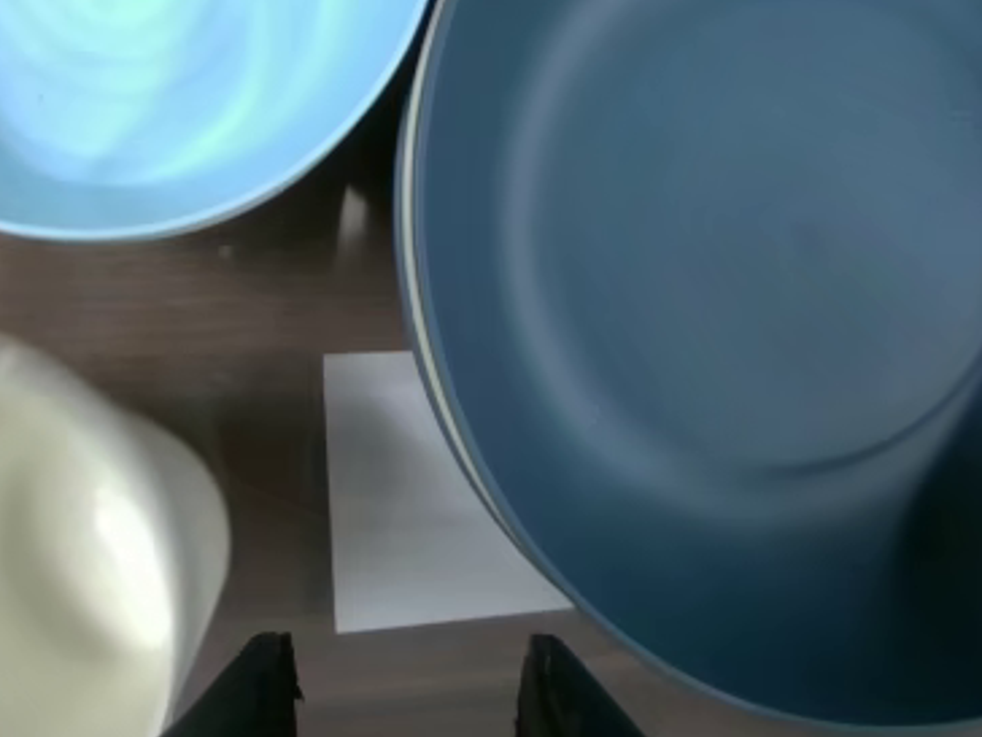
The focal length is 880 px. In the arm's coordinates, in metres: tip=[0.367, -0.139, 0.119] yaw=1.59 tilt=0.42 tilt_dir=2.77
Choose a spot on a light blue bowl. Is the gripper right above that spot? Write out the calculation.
Light blue bowl: pixel (79, 52)
Going straight down, the gripper lands at: (326, 462)
Error right in the picture: about -0.054 m
Error up in the picture: about 0.093 m
Picture right, in the arm's axes = (cos(yaw), sin(yaw)) = (cos(1.59), sin(1.59)) = (-0.019, 1.000)
Picture up, in the arm's axes = (-sin(yaw), cos(yaw)) = (-1.000, -0.019)
Move = error right * picture right + error up * picture up = -0.054 * (-0.019, 1.000) + 0.093 * (-1.000, -0.019) = (-0.092, -0.056) m
Goal = tip + move = (0.367, -0.139) + (-0.092, -0.056) = (0.275, -0.195) m
Length of the move = sqrt((-0.092)^2 + (-0.056)^2) = 0.108 m
Lined up (within 0.02 m)? 0.108 >= 0.02, so no
